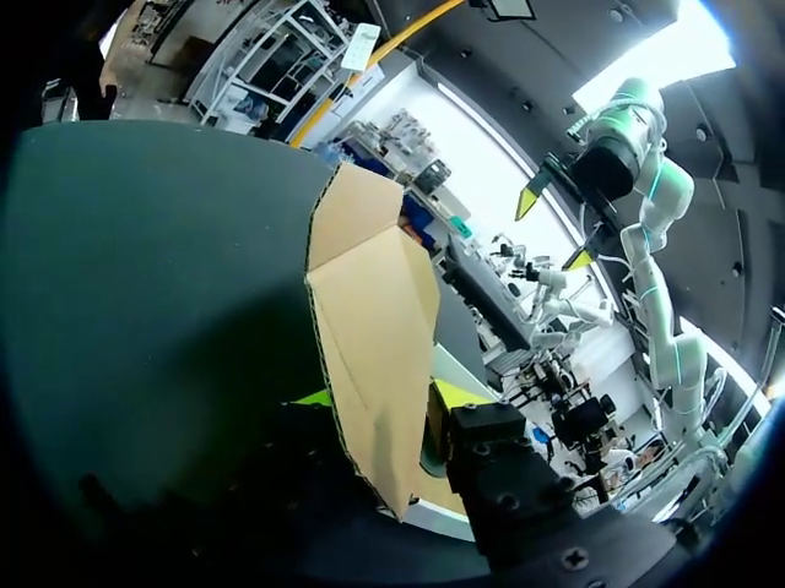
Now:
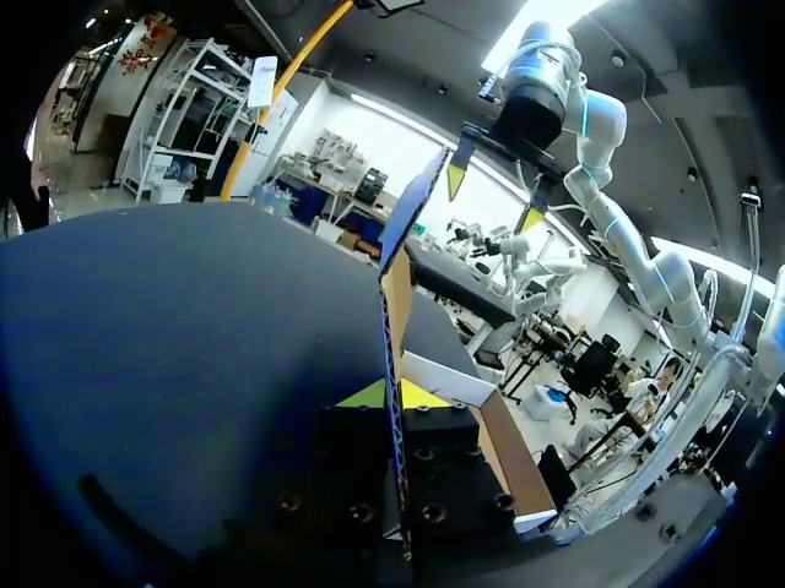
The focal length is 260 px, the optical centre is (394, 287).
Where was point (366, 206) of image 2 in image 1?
[422, 194]
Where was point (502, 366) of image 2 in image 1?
[501, 389]
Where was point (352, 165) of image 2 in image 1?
[420, 151]
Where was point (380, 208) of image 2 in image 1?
[435, 201]
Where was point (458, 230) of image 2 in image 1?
[503, 246]
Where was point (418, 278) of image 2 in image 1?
[455, 278]
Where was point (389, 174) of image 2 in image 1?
[452, 171]
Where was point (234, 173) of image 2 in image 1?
[311, 125]
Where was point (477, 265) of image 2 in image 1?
[510, 285]
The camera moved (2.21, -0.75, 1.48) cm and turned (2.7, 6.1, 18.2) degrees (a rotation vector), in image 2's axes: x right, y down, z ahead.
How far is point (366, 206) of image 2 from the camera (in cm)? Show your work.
In image 1: (422, 194)
Lens distortion: small
Corrected for the turn = (422, 194) rotated by (-2.7, -6.1, -18.2) degrees = (366, 208)
Parallax in y = 208 − 206 = 2 px, too small to triangulate
Depth ≈ 411.3 cm
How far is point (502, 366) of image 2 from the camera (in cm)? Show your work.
In image 1: (501, 389)
Lens distortion: too large to triangulate
Depth ≈ 181.0 cm
